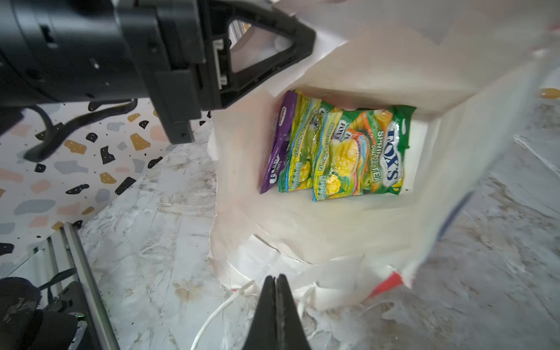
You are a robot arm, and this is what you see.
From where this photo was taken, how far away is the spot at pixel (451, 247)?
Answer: approx. 25.0 centimetres
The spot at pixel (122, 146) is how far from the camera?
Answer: approx. 55.0 centimetres
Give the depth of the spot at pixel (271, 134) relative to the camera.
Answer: approx. 26.3 centimetres
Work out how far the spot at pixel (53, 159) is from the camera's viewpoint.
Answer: approx. 45.7 centimetres
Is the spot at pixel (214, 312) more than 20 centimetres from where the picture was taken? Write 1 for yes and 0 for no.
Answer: 1
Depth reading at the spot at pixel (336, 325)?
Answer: approx. 23.3 centimetres
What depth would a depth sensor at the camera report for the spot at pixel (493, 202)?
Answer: approx. 26.9 centimetres
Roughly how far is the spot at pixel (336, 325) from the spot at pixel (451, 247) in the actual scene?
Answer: approx. 17.4 centimetres
